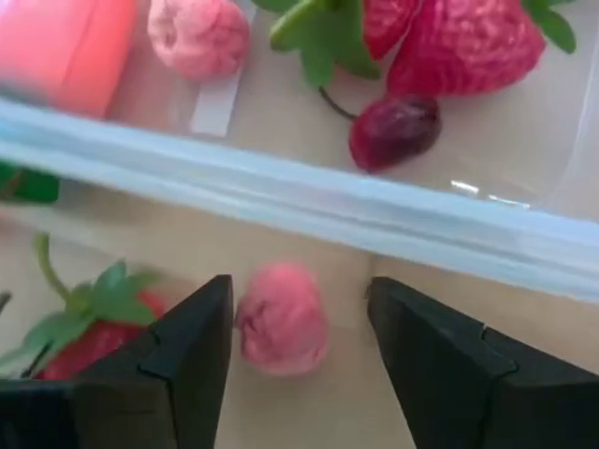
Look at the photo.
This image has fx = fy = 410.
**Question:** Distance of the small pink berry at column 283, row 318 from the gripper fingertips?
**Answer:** 1.1 centimeters

